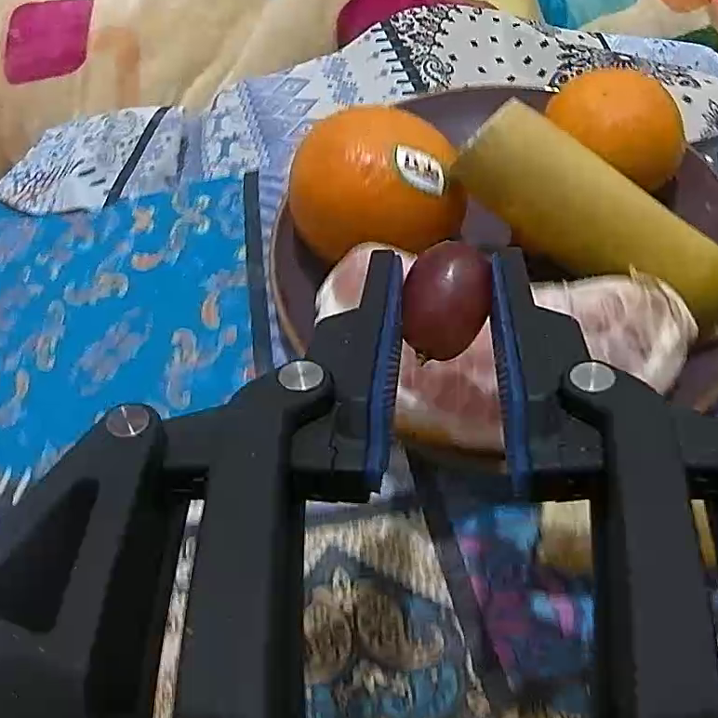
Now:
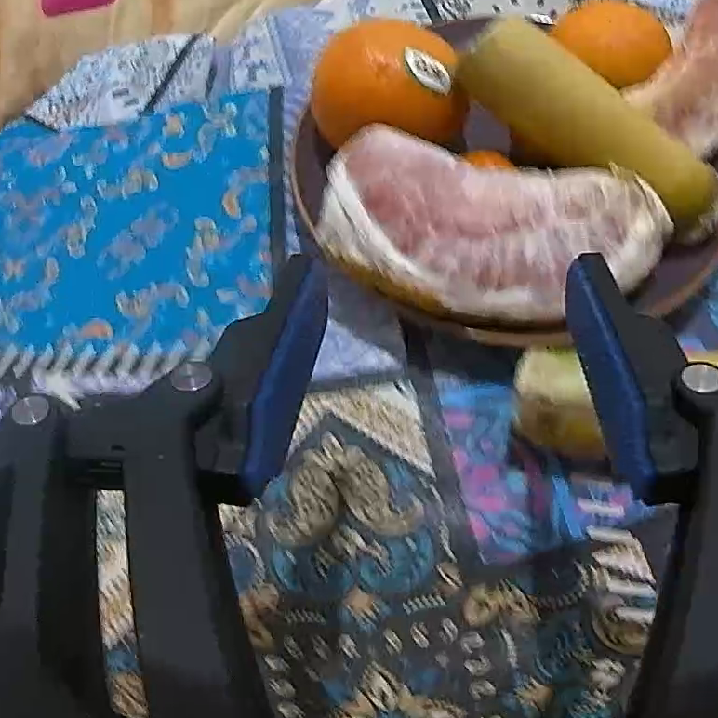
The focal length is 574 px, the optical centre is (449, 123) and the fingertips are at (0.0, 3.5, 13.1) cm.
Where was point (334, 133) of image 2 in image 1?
[317, 241]
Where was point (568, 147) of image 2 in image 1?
[580, 250]
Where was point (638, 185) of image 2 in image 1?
[660, 290]
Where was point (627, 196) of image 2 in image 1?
[649, 304]
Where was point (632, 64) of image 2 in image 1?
[640, 142]
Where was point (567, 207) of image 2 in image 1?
[585, 322]
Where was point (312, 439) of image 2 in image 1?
[319, 575]
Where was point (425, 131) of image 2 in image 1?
[420, 236]
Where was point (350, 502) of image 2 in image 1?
[364, 636]
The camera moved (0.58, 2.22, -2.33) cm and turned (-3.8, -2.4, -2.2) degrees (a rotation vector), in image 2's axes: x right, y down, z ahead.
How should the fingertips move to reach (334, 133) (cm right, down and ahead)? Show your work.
Match in image 1: (317, 241)
Lens distortion: small
Corrected for the turn = (317, 241) rotated by (3.8, 2.4, 2.2) degrees = (340, 196)
Parallax in y = 196 − 133 = 63 px
Pixels from centre = 196 − 123 = 73 px
Depth = (focal length × move down − pixels from centre × move ahead) ÷ parallax = (574 × 2.22 − 73 × (-2.33)) ÷ 63 = (1274.28 − (-170.09)) ÷ 63 = 1444.37 ÷ 63 = 22.9 cm
Right of the camera = (x − centre x) × depth ÷ focal length = (334 − 449) × 22.9 ÷ 574 = -4.6 cm
Down from the camera = (y − centre y) × depth ÷ focal length = (133 − 123) × 22.9 ÷ 574 = 0.4 cm
Offset = (right, down, depth) − fingertips = (-4.6, 0.4, 22.9) − (0.0, 3.5, 13.1) = (-4.6, -3.1, 9.8) cm
Between the fingers? no
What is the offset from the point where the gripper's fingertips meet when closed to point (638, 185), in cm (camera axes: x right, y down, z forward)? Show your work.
Match in image 1: (660, 290)
Lens distortion: too large to triangulate
Estimated depth ≈ 18.9 cm
Right of the camera ≈ 6.5 cm
Down from the camera ≈ 2.1 cm
Offset = (right, down, depth) − fingertips = (6.5, 2.1, 18.9) − (0.0, 3.5, 13.1) = (6.5, -1.4, 5.8) cm
Between the fingers? no
